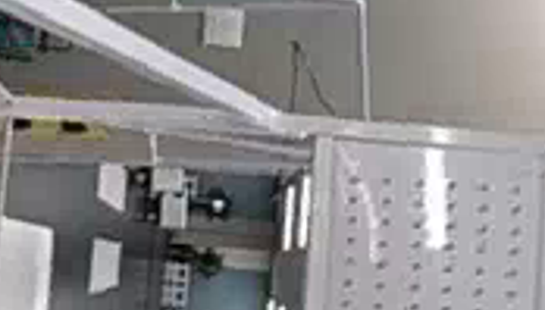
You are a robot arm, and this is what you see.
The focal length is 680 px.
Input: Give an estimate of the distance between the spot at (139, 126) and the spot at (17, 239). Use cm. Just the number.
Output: 85.5
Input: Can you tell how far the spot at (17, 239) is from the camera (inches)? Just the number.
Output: 50.3
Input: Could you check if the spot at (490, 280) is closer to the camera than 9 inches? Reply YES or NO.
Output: NO
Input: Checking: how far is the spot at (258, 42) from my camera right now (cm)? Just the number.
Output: 228.1
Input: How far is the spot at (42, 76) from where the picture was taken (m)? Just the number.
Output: 2.248
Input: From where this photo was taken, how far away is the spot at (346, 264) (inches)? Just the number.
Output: 21.1
